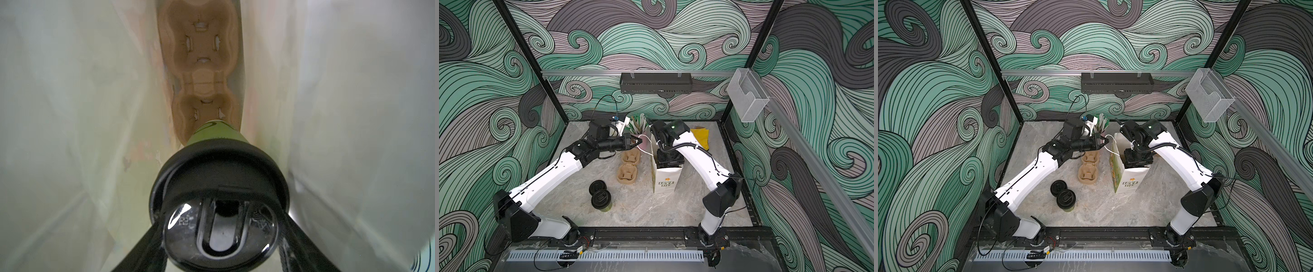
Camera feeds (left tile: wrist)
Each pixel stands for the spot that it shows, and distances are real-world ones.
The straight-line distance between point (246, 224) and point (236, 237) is 1.4 centimetres.
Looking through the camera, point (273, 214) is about 7.6 centimetres away.
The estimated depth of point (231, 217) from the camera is 8.1 centimetres.
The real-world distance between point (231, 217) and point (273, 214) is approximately 2.1 centimetres.
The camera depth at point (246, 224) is 7.6 centimetres.
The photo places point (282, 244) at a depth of 8.0 centimetres.
